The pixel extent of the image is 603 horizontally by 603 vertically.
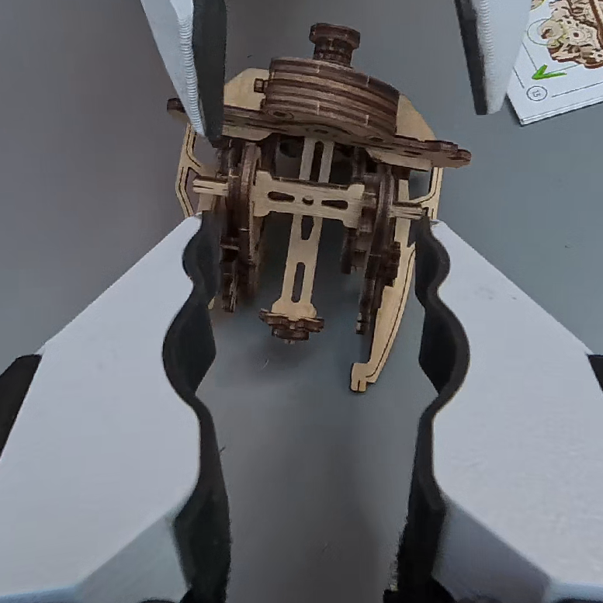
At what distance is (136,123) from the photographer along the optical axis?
235 mm

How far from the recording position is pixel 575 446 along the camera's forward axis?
7.7cm

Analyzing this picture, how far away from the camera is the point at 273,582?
0.162 metres

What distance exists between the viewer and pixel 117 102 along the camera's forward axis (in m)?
0.242

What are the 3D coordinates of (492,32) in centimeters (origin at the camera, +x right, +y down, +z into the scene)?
(3.6, -5.0, 11.2)

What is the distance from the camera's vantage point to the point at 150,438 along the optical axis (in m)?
0.081

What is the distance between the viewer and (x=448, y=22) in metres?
0.221

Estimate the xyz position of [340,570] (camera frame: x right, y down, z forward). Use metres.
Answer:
(0.010, 0.067, 0.160)

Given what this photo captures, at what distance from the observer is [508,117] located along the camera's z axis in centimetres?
20.0

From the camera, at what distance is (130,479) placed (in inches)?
2.99

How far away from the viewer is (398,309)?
0.169 meters
